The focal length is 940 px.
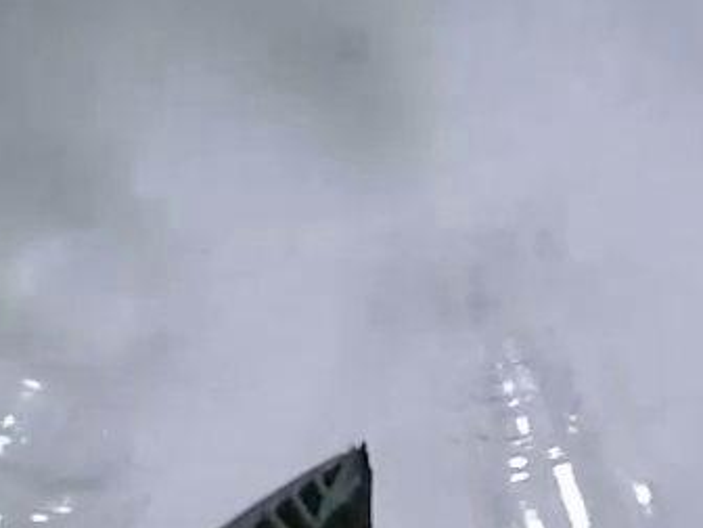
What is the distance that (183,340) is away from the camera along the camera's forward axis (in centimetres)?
16.2

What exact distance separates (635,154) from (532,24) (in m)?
0.03

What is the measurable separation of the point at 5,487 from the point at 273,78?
8.2 cm

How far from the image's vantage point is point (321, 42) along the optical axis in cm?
15.1

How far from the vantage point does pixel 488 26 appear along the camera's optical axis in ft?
0.51

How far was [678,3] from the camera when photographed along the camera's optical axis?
15.7cm

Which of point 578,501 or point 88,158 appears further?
point 578,501

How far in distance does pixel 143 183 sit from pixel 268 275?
0.03 meters

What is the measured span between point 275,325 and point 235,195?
2.4cm

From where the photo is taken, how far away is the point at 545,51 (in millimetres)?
156

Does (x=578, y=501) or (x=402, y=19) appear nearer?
(x=402, y=19)

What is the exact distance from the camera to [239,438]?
0.17m

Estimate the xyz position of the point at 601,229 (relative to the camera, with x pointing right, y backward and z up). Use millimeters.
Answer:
(45, -166, 6)

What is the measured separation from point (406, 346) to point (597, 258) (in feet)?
0.12

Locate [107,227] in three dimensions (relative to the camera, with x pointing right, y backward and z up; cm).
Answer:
(-3.9, -15.5, 0.6)

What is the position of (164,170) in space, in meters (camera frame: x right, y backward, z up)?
(-0.030, -0.153, 0.015)

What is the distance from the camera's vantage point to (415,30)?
0.500ft

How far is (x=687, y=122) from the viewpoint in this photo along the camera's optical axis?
0.536 feet

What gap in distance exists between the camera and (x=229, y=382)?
0.17 metres
